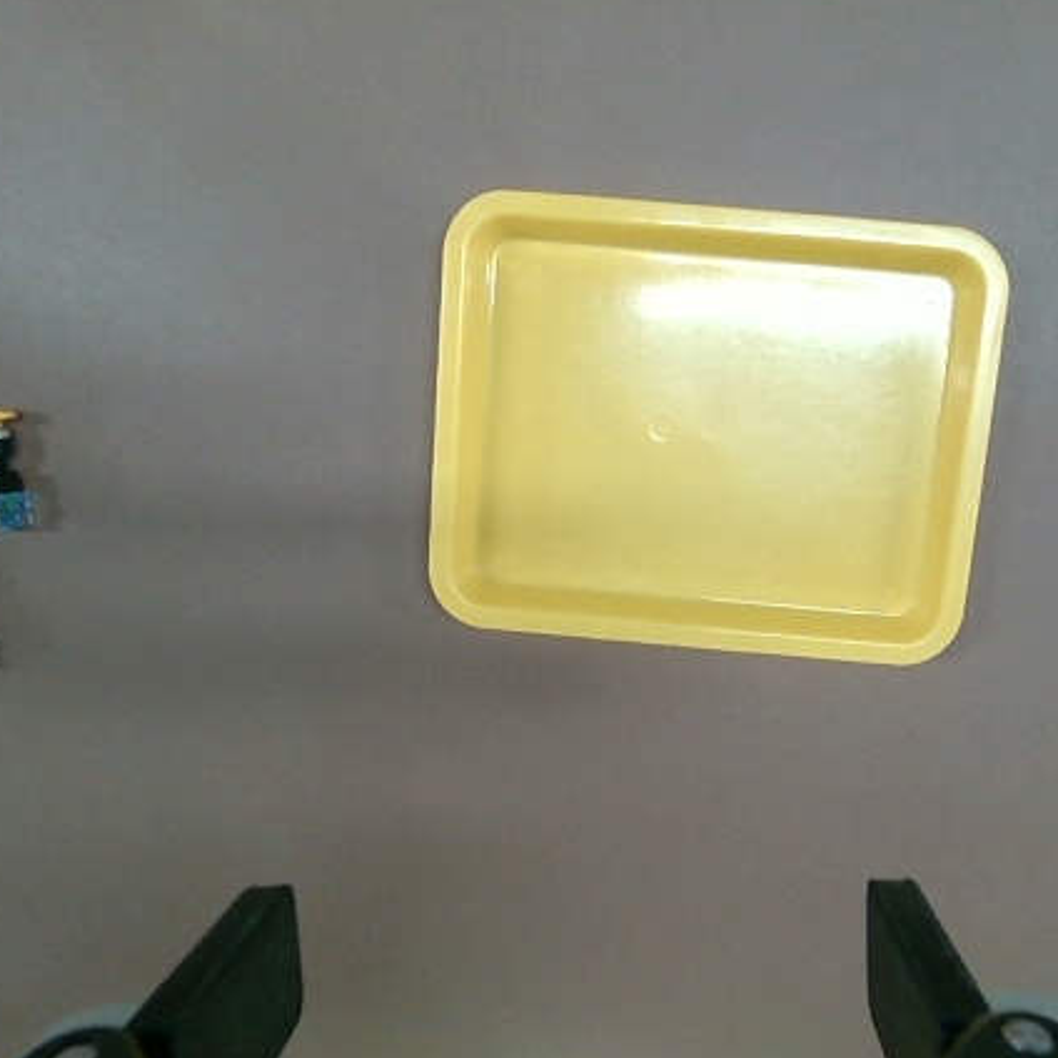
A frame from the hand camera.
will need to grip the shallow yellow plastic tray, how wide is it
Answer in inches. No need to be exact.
13
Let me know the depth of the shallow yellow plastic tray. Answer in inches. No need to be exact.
24
